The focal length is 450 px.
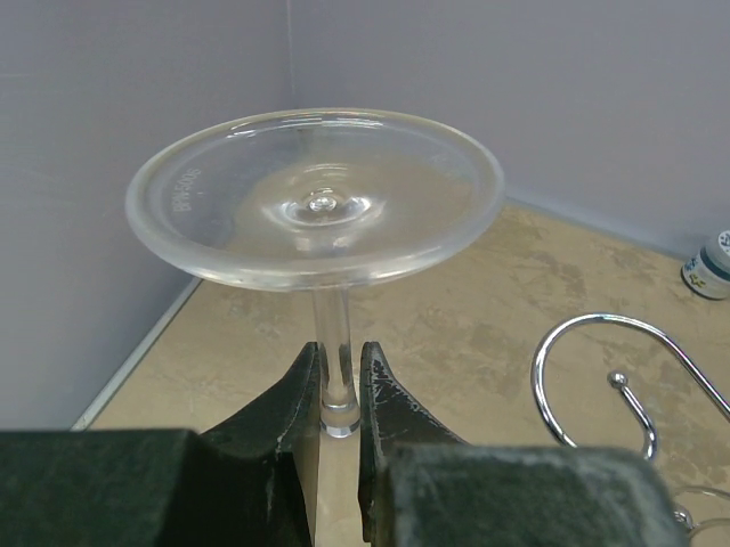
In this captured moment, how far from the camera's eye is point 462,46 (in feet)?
1.799

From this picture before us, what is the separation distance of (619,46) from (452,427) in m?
0.455

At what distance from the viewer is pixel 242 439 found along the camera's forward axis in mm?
72

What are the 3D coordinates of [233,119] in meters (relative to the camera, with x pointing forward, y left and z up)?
(0.554, 0.173, 0.199)

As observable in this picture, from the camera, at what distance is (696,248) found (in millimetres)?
626

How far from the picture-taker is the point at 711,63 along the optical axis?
467mm

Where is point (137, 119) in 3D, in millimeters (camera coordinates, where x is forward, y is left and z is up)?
(410, 218, 148)

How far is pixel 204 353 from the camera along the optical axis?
0.480 m

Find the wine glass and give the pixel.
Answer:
(316, 193)

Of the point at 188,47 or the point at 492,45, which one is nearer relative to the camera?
the point at 188,47

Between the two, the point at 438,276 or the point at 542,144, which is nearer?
the point at 438,276

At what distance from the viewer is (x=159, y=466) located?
33 millimetres

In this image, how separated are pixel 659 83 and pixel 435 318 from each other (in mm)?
370

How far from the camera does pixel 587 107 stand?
21.51 inches

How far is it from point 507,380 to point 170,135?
445 mm

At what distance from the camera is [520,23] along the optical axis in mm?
506

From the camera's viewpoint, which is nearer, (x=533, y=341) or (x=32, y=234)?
(x=32, y=234)

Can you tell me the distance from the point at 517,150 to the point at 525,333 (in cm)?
26.7
